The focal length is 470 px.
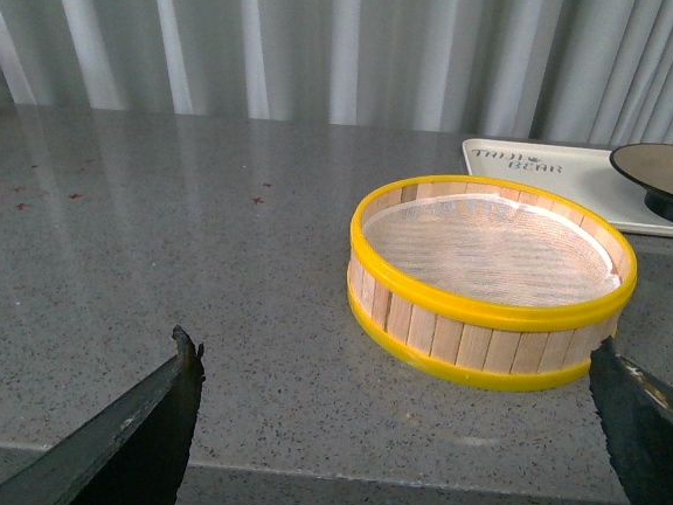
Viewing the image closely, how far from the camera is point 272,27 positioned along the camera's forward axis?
75.5 cm

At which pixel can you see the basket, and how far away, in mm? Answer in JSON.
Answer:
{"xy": [492, 283], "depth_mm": 363}

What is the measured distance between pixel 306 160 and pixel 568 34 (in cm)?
46.7

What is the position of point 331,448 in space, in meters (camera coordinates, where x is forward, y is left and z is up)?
(0.265, 0.003, -0.113)

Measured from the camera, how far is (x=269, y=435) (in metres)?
0.272

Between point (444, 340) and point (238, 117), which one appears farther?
point (238, 117)

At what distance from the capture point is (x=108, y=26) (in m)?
0.789

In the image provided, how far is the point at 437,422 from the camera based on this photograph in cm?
28.2

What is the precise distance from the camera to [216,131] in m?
0.769

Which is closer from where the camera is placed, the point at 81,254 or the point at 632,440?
the point at 632,440

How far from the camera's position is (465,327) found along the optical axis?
290 mm

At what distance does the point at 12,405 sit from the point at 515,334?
1.025ft

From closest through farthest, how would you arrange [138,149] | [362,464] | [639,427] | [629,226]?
[639,427], [362,464], [629,226], [138,149]

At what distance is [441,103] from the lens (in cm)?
77.7

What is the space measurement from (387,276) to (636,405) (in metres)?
0.229

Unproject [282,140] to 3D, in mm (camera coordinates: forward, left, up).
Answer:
(742, 85, 175)

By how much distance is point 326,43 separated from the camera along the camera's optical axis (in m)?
0.768

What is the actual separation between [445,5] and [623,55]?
0.938 ft
